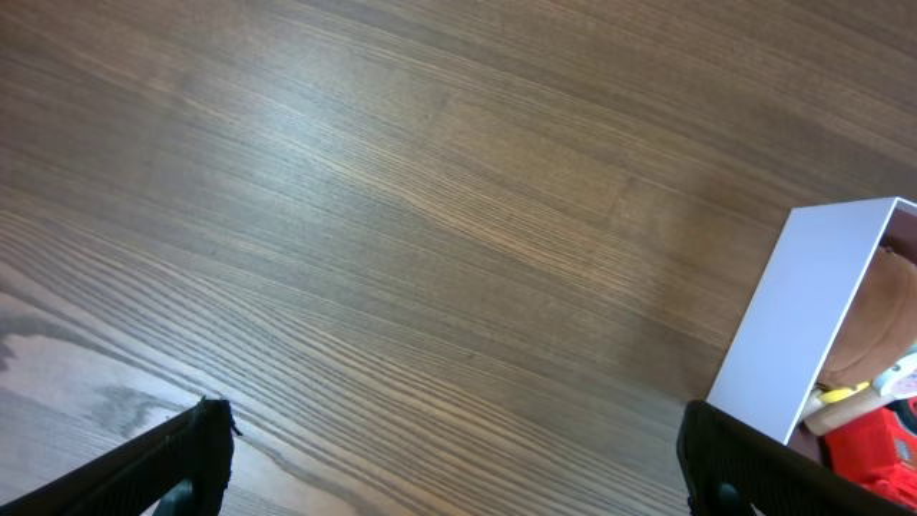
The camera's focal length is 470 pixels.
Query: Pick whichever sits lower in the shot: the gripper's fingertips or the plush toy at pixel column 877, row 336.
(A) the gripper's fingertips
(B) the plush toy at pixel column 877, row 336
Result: A
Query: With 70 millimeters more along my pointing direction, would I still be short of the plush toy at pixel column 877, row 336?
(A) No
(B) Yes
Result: B
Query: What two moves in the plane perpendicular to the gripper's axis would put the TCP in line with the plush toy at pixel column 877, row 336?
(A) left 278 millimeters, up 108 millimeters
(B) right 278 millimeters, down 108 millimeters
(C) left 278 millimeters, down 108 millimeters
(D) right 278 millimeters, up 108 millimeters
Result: B
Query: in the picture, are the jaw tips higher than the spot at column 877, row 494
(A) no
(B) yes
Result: B
